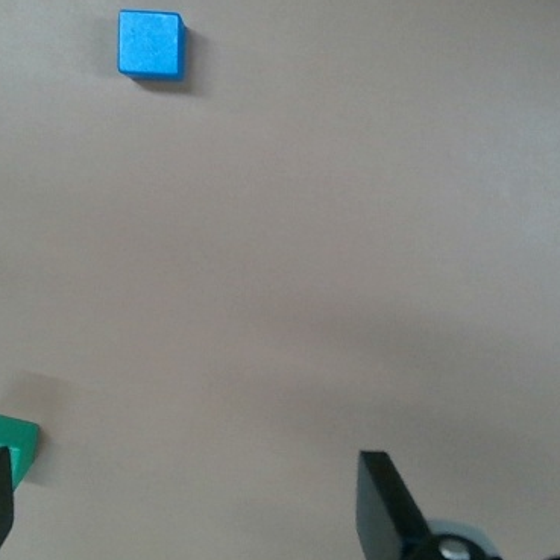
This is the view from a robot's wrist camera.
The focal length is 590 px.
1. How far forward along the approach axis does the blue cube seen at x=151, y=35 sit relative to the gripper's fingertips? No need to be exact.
The forward distance from the fingertips along the gripper's pointing direction to the blue cube seen at x=151, y=35 is 328 mm.
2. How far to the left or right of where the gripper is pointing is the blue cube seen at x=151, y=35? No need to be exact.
The TCP must translate sideways to align with the blue cube seen at x=151, y=35, by 49 mm left.
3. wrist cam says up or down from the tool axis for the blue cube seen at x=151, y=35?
To aim directly at the blue cube seen at x=151, y=35, the end effector must shift, in its own camera frame, up.
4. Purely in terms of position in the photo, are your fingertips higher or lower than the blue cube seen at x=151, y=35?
The fingertips are lower in the photo.
